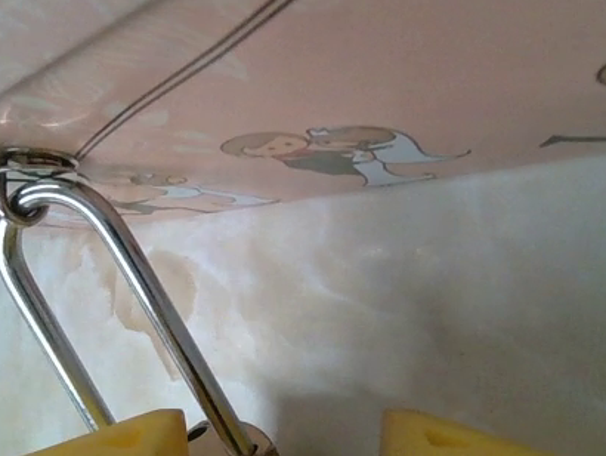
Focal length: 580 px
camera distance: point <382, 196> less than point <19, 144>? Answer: no
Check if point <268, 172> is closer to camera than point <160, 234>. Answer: yes
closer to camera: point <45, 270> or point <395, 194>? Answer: point <395, 194>
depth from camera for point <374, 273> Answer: roughly 110 mm
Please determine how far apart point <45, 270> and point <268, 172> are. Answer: roughly 134 mm
